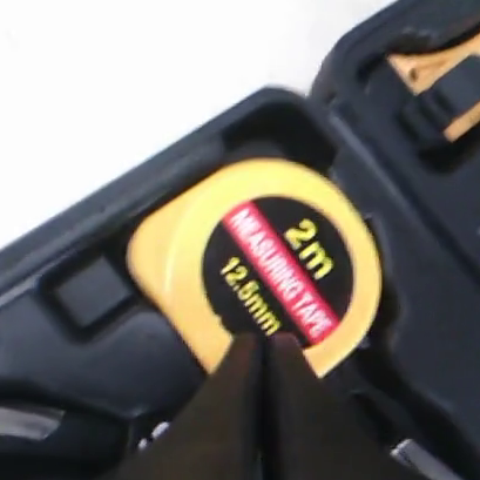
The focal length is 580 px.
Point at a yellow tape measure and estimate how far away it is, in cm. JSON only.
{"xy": [255, 262], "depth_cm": 14.0}
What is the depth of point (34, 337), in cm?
12.7
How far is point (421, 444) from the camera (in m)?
0.161
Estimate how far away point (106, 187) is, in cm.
13.9
